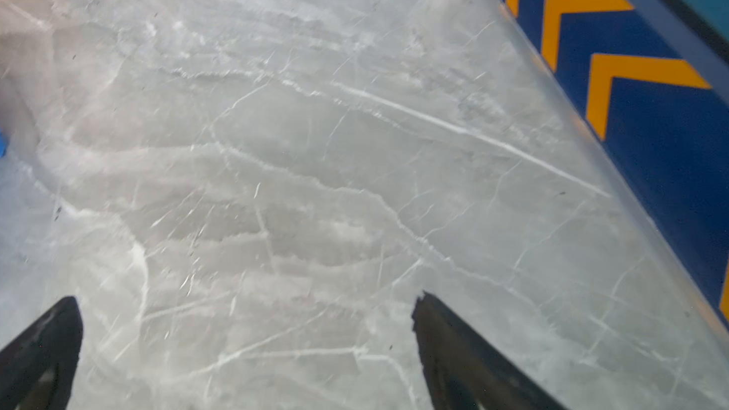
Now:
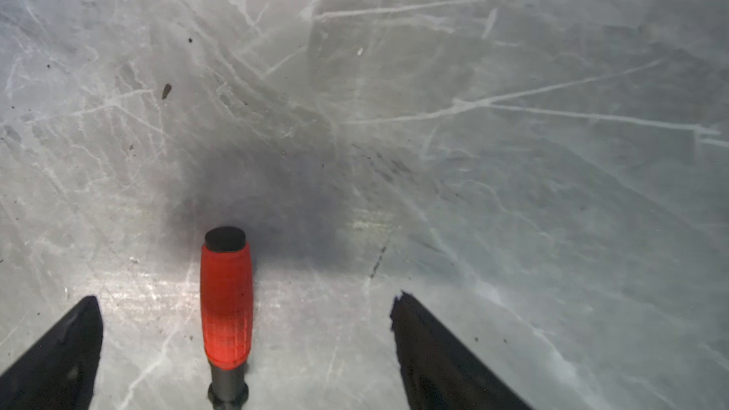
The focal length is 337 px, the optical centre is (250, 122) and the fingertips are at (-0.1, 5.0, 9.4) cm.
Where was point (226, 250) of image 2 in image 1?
out of view
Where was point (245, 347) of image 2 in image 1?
out of view
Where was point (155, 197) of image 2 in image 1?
out of view
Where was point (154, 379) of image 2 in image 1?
out of view
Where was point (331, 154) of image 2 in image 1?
[151, 407]
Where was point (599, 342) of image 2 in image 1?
out of view
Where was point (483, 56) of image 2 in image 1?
[232, 325]
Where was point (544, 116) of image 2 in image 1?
[270, 358]
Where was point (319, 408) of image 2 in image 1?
out of view
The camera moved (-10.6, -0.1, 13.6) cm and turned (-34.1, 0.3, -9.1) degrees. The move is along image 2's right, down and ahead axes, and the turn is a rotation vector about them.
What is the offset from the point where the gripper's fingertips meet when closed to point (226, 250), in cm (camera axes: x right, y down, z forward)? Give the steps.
Same point in image 1: out of view, so can't triangulate
Estimated depth: about 11.1 cm
Right of the camera: about -0.8 cm
Down from the camera: about 4.0 cm
From the fingertips = (right, down, depth) - fingertips = (-0.8, 4.0, 11.1) - (-0.1, 5.0, 9.4) = (-0.7, -1.0, 1.7) cm
If I closed now, would that point be between the fingertips? no
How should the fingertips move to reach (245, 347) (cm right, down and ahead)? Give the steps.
Same point in image 1: out of view, so can't triangulate
Estimated depth: about 11.5 cm
Right of the camera: about -0.2 cm
Down from the camera: about 7.2 cm
From the fingertips = (right, down, depth) - fingertips = (-0.2, 7.2, 11.5) - (-0.1, 5.0, 9.4) = (-0.1, 2.2, 2.1) cm
If I closed now, would that point be between the fingertips? no
